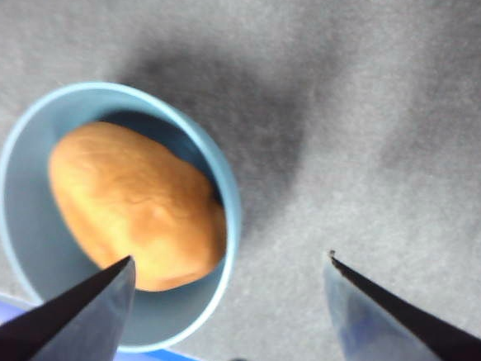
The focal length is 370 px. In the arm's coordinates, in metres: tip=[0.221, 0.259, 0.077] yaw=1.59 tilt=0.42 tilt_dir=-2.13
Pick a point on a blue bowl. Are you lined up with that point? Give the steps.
Blue bowl: at (49, 262)
Going straight down, the gripper lands at: (277, 224)
Offset right in the picture ≈ -0.110 m
Offset up in the picture ≈ -0.020 m
Picture right, in the arm's axes = (cos(yaw), sin(yaw)) = (cos(1.59), sin(1.59)) = (-0.019, 1.000)
Picture up, in the arm's axes = (-sin(yaw), cos(yaw)) = (-1.000, -0.019)
Move = offset right × picture right + offset up × picture up = -0.110 × (-0.019, 1.000) + (-0.020) × (-1.000, -0.019) = (0.022, -0.110) m
Goal = tip + move = (0.221, 0.259) + (0.022, -0.110) = (0.243, 0.149) m
Length of the move = √(0.022² + (-0.110)²) = 0.112 m
Lined up (within 0.02 m)? 0.112 ≥ 0.02, so no
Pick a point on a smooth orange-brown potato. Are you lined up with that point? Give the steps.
Smooth orange-brown potato: at (129, 198)
Going straight down, the gripper lands at: (277, 224)
Offset right in the picture ≈ -0.051 m
Offset up in the picture ≈ 0.019 m
Picture right, in the arm's axes = (cos(yaw), sin(yaw)) = (cos(1.59), sin(1.59)) = (-0.019, 1.000)
Picture up, in the arm's axes = (-sin(yaw), cos(yaw)) = (-1.000, -0.019)
Move = offset right × picture right + offset up × picture up = -0.051 × (-0.019, 1.000) + 0.019 × (-1.000, -0.019) = (-0.018, -0.051) m
Goal = tip + move = (0.221, 0.259) + (-0.018, -0.051) = (0.203, 0.208) m
Length of the move = √((-0.018)² + (-0.051)²) = 0.054 m
Lined up (within 0.02 m)? 0.054 ≥ 0.02, so no
